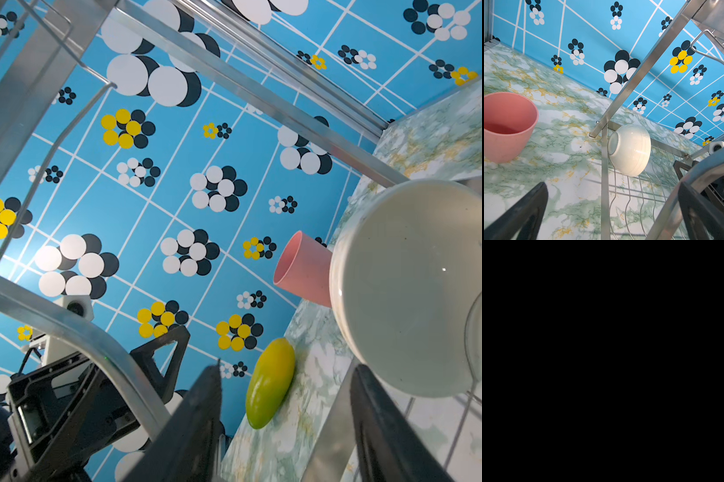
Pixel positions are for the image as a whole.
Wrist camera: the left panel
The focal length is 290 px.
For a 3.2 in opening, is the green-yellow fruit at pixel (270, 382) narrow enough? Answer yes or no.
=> Yes.
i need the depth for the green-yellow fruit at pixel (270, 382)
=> About 43.7 cm.
